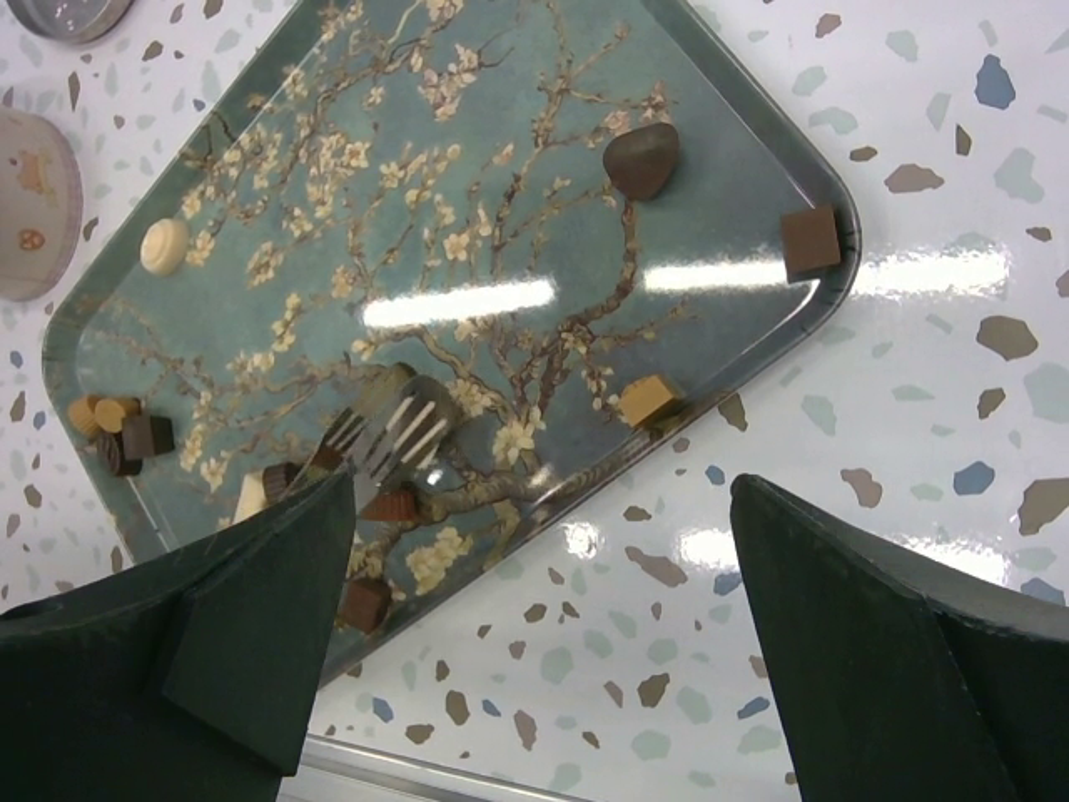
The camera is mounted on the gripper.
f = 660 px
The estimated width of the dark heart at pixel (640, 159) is 3 cm.
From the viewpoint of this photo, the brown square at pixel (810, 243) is 26 cm away.
